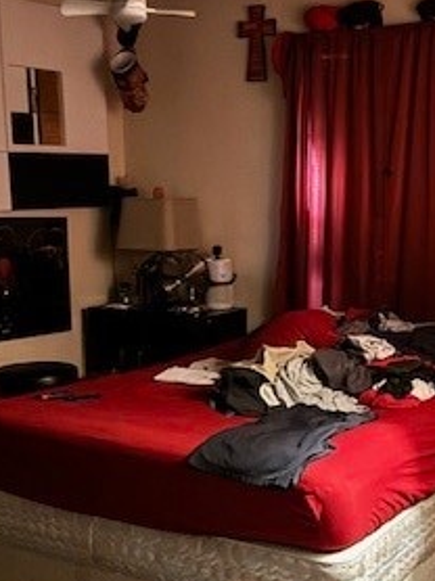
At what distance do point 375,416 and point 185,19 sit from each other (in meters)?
2.97

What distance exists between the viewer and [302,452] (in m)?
2.63

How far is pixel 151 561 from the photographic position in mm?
2803

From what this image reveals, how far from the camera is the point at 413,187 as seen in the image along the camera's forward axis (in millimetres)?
4418

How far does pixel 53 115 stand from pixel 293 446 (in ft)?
9.41

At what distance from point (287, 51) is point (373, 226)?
3.40 ft

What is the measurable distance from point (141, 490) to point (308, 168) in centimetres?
239

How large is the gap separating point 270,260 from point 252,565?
8.72 ft

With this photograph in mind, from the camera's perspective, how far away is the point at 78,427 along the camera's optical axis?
2.99 meters

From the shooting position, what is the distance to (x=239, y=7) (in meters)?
4.97

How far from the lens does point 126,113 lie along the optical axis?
5461 millimetres

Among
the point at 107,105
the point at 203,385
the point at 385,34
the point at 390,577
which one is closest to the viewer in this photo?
the point at 390,577

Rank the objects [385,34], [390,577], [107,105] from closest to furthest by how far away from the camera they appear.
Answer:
1. [390,577]
2. [385,34]
3. [107,105]

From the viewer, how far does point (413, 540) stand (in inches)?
113

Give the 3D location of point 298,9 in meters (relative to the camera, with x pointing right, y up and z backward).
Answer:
(0.43, 1.48, -4.79)

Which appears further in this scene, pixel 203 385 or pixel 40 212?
pixel 40 212

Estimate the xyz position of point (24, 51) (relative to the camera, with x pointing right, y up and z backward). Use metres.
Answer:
(-0.99, 1.23, -4.73)

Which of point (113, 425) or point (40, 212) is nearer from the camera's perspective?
point (113, 425)

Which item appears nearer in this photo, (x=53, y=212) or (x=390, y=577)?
(x=390, y=577)

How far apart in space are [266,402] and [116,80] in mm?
2590

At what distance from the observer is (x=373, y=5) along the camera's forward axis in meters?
4.47

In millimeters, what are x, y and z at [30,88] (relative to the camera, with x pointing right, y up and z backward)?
(-974, 1047, -4773)

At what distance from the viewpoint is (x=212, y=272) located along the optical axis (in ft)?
16.7
